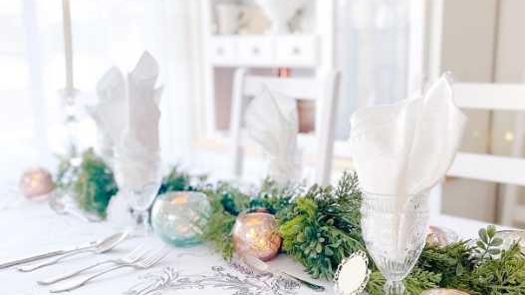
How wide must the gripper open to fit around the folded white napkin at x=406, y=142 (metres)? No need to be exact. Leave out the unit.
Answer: 0.14
